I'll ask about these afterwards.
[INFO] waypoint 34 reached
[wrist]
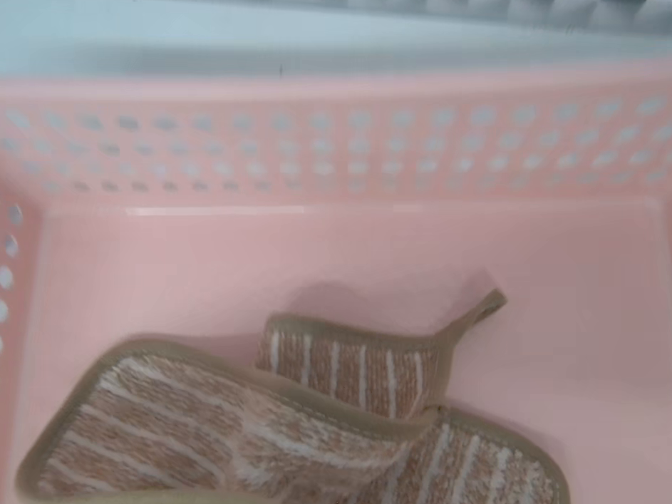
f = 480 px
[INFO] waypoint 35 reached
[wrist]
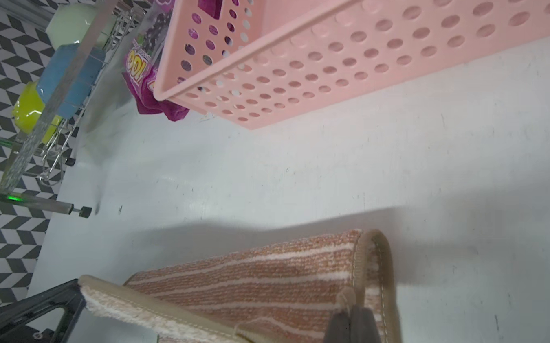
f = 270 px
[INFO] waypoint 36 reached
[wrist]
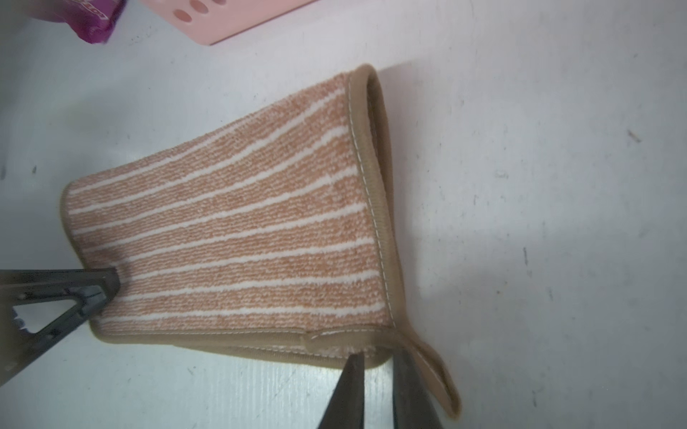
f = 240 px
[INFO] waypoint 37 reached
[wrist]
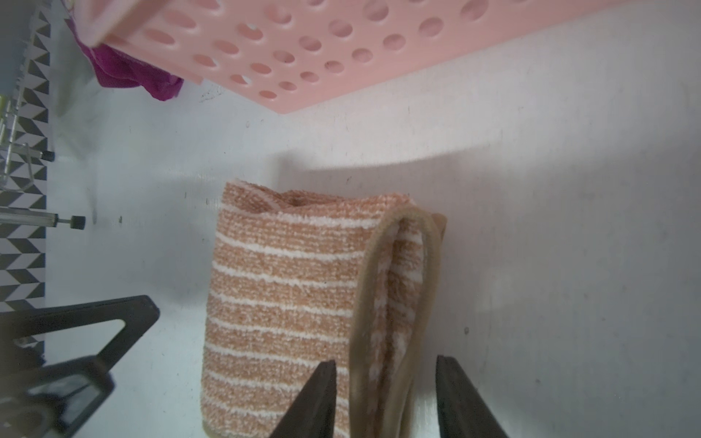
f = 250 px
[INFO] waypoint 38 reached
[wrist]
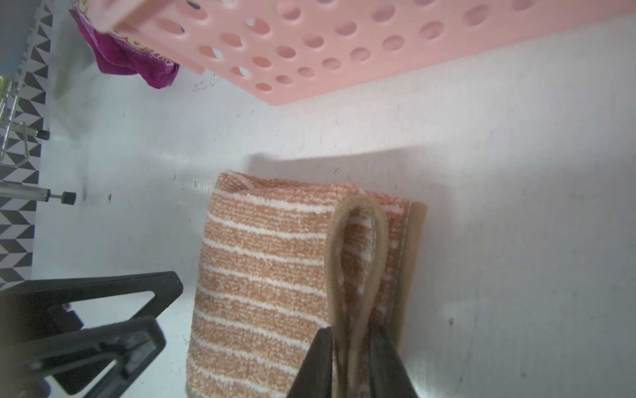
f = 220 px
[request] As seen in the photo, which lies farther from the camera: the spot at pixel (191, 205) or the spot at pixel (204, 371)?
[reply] the spot at pixel (191, 205)
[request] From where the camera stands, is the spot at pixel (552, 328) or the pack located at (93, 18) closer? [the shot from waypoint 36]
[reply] the spot at pixel (552, 328)
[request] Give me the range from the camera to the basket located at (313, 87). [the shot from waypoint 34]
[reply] 188 millimeters
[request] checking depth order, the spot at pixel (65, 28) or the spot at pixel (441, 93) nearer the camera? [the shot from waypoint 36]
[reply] the spot at pixel (441, 93)
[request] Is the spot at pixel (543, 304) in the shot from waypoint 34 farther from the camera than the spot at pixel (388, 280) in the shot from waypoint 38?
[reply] yes
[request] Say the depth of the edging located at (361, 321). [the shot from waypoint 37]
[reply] 86 millimeters
